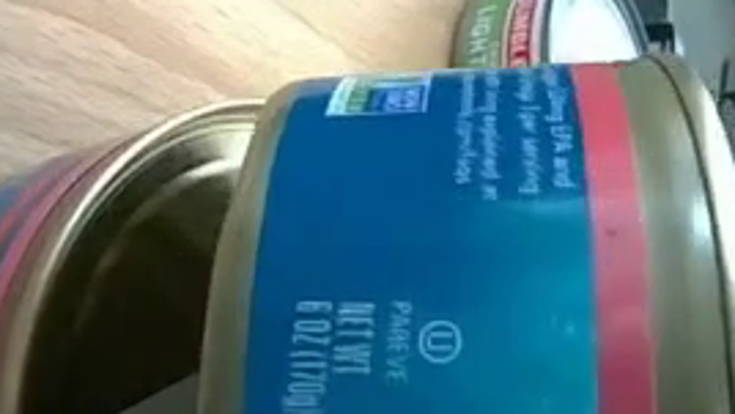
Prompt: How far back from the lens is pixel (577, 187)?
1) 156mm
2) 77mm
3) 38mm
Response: 2

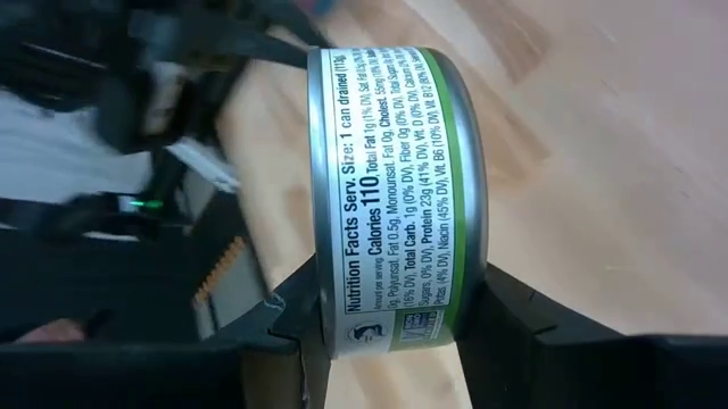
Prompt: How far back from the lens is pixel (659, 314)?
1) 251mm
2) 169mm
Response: 2

